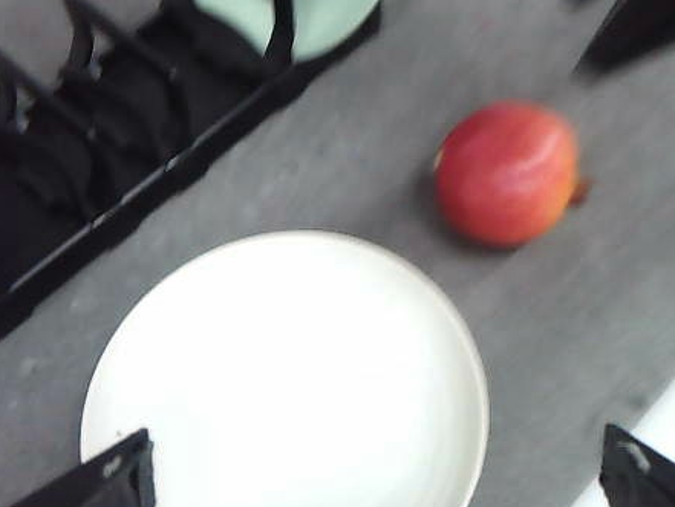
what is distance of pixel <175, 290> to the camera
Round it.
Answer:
approximately 40cm
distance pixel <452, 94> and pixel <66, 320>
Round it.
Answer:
approximately 29cm
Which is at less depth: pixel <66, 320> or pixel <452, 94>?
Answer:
pixel <66, 320>
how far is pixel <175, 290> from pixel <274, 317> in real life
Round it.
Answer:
approximately 6cm
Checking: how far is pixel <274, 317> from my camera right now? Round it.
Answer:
approximately 40cm
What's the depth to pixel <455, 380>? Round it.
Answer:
approximately 37cm
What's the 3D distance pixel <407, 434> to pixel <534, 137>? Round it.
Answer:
approximately 18cm
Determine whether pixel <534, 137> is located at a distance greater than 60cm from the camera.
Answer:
no
